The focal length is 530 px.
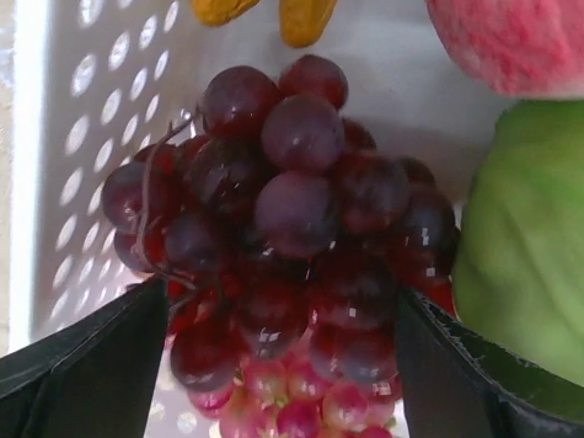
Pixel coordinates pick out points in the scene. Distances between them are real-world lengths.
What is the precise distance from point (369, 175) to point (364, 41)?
58 millimetres

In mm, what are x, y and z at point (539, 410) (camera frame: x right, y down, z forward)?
(31, 24, 66)

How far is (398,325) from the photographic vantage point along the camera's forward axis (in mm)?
134

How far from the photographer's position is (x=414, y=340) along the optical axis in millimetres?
118

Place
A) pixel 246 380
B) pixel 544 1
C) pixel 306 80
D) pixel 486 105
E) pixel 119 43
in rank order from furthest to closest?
pixel 246 380, pixel 486 105, pixel 306 80, pixel 119 43, pixel 544 1

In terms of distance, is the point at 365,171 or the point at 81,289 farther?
the point at 81,289

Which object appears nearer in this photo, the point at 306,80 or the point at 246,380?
the point at 306,80

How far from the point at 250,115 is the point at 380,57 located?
5.2cm

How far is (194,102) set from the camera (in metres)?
0.184

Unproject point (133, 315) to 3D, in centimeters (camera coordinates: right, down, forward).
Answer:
(-3.5, 2.1, 11.9)

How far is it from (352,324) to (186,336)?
0.046 meters

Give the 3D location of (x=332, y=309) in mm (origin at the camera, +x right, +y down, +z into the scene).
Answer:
(11, 23, 138)

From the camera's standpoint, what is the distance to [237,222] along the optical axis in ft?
0.456

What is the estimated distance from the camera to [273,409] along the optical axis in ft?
0.666

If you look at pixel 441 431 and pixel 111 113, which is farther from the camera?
pixel 111 113

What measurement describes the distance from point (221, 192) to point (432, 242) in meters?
0.055

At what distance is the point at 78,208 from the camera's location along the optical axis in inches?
5.31

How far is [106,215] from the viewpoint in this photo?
14.7 centimetres

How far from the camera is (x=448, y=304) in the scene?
0.145m

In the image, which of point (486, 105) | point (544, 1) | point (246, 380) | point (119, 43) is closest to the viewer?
point (544, 1)

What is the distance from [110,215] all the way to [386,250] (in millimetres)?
75

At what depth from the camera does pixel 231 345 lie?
0.150 metres

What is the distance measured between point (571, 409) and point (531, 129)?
75 millimetres
